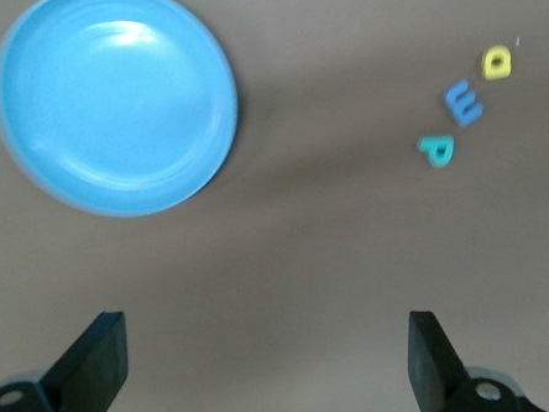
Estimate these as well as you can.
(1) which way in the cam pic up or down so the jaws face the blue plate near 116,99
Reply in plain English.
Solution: Camera frame says up.
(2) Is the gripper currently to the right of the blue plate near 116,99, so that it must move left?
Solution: Yep.
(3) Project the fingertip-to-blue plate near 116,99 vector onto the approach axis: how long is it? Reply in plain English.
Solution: About 258 millimetres, forward only.
